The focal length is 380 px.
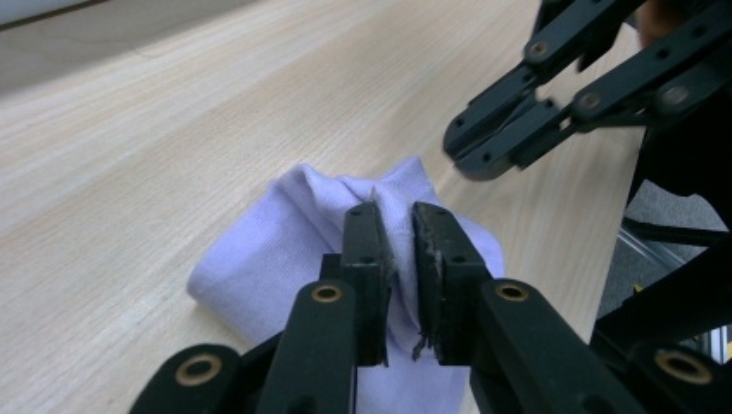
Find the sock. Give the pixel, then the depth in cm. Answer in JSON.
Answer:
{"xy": [277, 247], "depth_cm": 11.8}

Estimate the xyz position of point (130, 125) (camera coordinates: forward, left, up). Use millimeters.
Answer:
(145, 92, 32)

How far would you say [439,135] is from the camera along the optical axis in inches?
7.88

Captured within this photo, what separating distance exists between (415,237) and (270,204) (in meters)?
0.06

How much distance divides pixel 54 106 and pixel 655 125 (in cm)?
21.1

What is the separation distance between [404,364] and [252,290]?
51 mm

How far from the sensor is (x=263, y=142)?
0.16 meters

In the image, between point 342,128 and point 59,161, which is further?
point 342,128

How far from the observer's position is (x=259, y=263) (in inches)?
4.45

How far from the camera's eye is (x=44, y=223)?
4.66 inches

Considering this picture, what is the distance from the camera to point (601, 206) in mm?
215

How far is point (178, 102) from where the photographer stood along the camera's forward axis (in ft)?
0.52

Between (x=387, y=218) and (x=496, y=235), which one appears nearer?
(x=387, y=218)

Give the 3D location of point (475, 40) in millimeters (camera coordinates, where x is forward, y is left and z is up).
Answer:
(262, -77, 117)

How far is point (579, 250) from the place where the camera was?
0.19 m

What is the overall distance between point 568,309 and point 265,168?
0.15 metres

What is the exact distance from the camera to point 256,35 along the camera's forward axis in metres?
0.19

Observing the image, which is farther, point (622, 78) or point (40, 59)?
point (40, 59)
